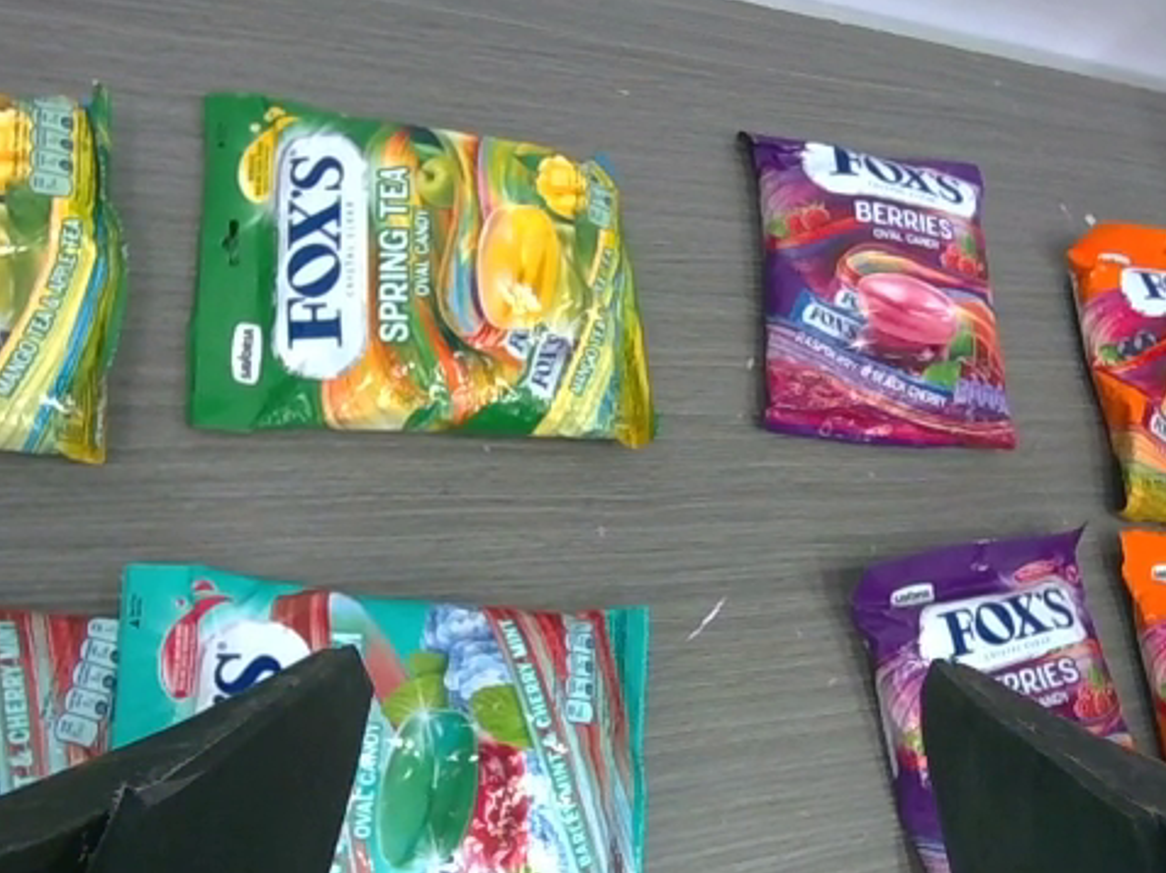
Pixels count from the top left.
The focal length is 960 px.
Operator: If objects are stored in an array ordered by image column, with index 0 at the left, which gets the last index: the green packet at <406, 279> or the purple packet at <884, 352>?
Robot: the purple packet
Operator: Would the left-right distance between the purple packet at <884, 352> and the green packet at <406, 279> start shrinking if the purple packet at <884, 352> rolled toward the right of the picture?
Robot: no
